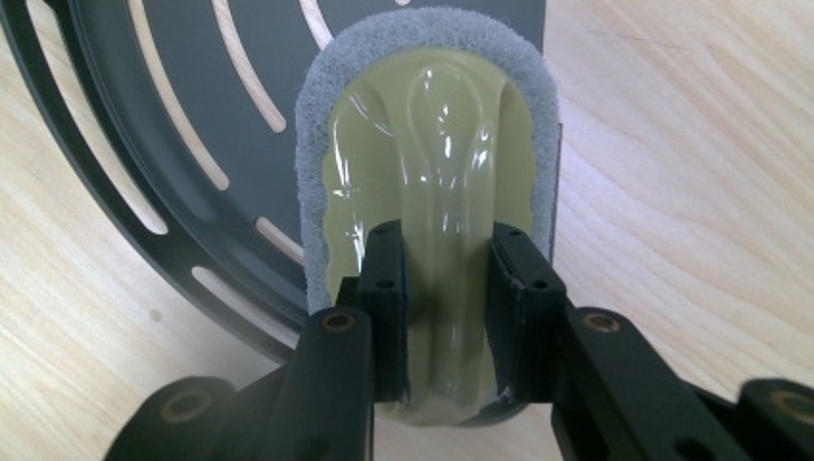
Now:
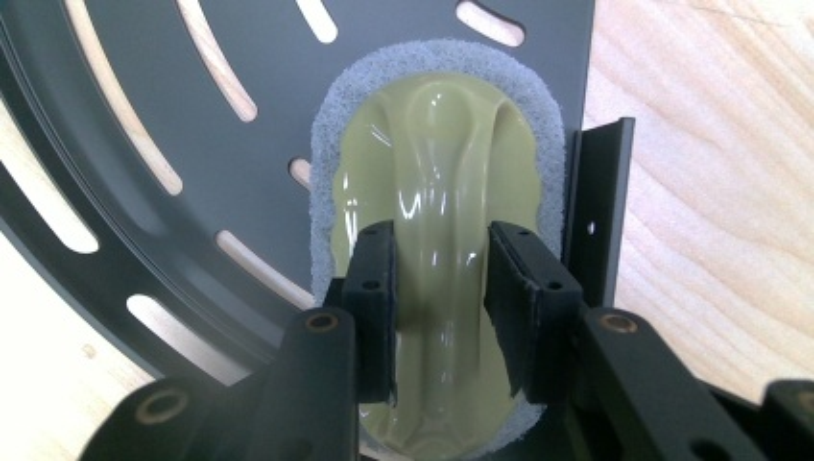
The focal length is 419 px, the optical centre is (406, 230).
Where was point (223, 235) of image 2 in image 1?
[261, 221]
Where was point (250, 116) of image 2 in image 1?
[280, 127]
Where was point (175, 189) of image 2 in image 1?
[223, 185]
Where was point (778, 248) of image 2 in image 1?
[696, 222]
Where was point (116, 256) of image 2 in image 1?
[180, 238]
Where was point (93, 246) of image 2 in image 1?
[164, 230]
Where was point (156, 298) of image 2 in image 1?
[212, 270]
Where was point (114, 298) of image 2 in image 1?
[183, 267]
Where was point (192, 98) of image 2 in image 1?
[236, 115]
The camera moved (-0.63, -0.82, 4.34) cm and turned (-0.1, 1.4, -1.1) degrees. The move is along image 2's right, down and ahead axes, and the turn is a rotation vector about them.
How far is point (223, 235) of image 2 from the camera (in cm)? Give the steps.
In image 1: (261, 221)
Lens distortion: small
Corrected for the turn = (261, 221) rotated by (0.1, -1.4, 1.1) degrees = (250, 217)
Parallax in x = 250 - 223 = 27 px
Pixels from centre = 250 - 406 = -156 px
Depth = (focal length × move right - pixels from centre × move ahead) / parallax = (419 × (-0.63) - (-156) × 4.34) / 27 = (-263.97 - (-677.04)) / 27 = 413.07 / 27 = 15.3 cm
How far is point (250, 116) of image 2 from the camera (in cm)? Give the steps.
In image 1: (280, 127)
Lens distortion: small
Corrected for the turn = (280, 127) rotated by (0.1, -1.4, 1.1) degrees = (271, 123)
Parallax in x = 271 - 250 = 21 px
Pixels from centre = 271 - 406 = -135 px
Depth = (focal length × move right - pixels from centre × move ahead) / parallax = (419 × (-0.63) - (-135) × 4.34) / 21 = (-263.97 - (-585.9)) / 21 = 321.93 / 21 = 15.3 cm
